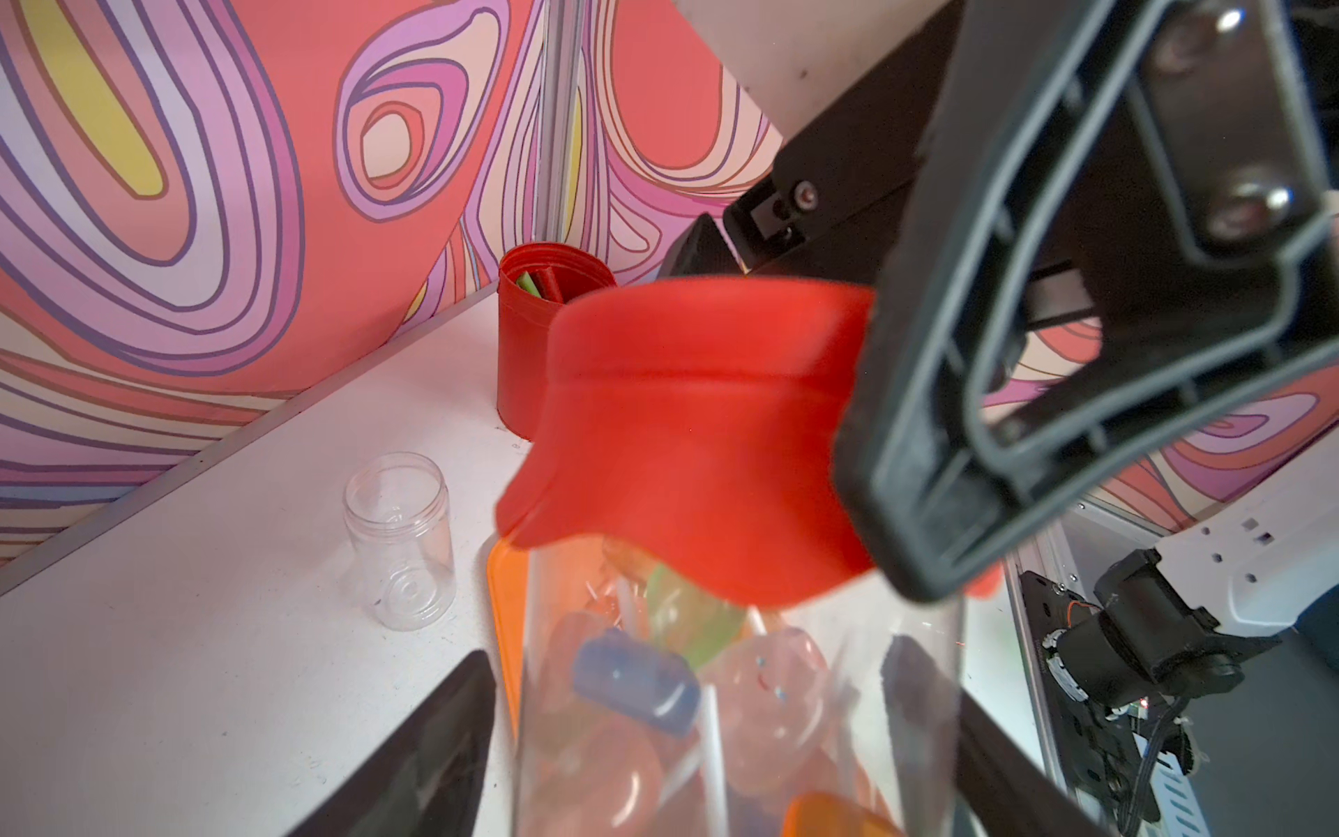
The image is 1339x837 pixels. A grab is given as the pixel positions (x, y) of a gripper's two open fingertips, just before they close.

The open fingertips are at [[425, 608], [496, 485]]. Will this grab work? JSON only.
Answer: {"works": false, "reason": "slips"}

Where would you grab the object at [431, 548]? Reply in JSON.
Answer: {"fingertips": [[328, 540], [465, 503]]}

